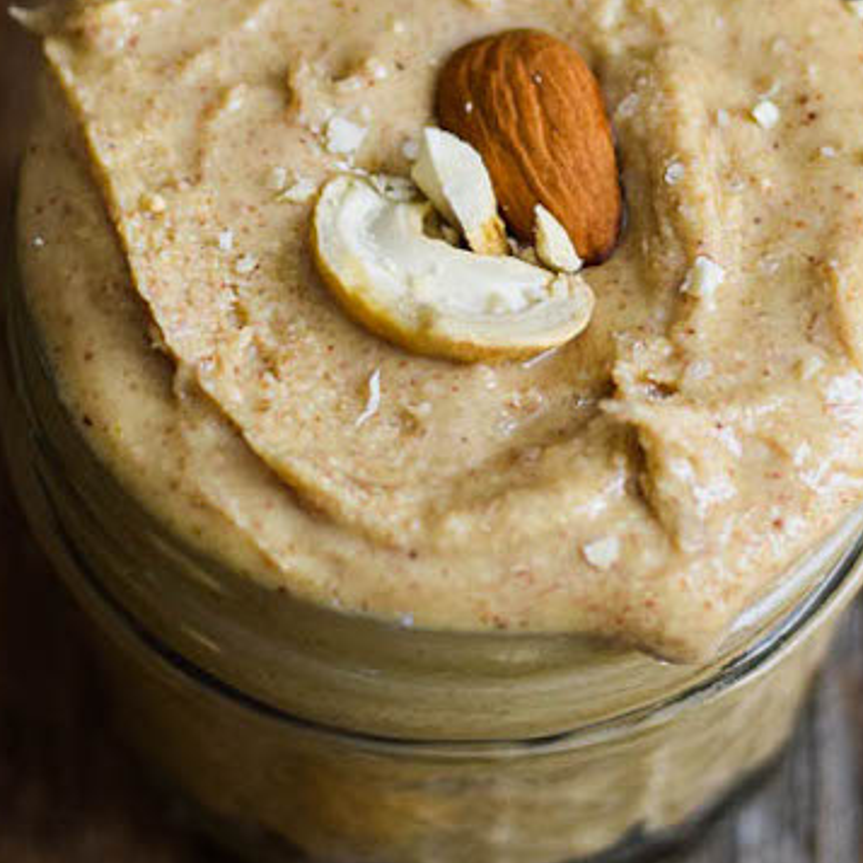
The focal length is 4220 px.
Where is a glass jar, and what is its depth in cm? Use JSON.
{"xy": [409, 697], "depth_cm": 31.4}
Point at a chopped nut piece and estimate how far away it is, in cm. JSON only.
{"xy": [436, 281], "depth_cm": 31.4}
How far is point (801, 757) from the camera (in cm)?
36.7
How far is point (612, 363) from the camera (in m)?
0.315
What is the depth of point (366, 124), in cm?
32.5
